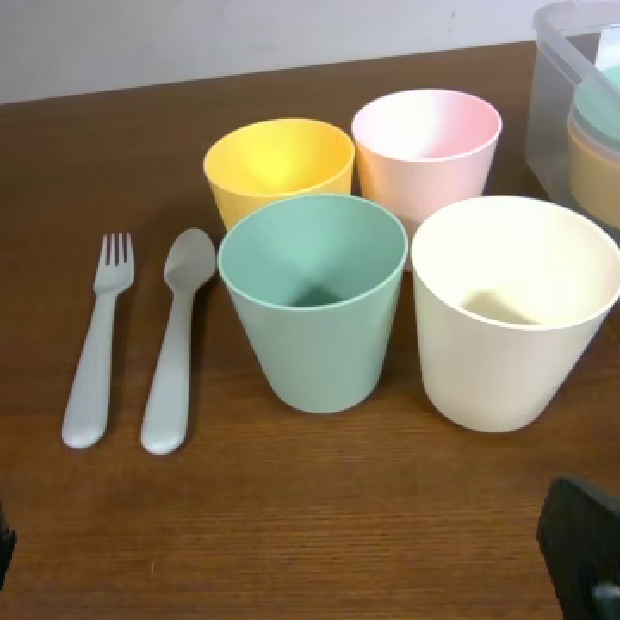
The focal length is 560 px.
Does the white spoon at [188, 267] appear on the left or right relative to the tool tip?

Easy: left.

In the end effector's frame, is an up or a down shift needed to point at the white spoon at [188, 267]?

In the end effector's frame, pointing straight at the white spoon at [188, 267] requires the gripper to move down.

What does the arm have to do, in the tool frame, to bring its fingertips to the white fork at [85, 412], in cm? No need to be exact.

Using the gripper's own axes, the move from the fingertips to the white fork at [85, 412] is 10 cm left, 10 cm down and 16 cm forward.

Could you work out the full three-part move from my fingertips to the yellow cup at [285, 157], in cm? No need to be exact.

Should be 0 cm right, 1 cm up and 25 cm forward.

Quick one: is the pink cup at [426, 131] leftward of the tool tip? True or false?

false

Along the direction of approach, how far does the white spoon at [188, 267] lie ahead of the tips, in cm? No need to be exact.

26 cm more.

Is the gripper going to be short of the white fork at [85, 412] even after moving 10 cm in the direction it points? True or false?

true

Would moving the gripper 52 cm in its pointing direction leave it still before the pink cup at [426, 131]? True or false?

false

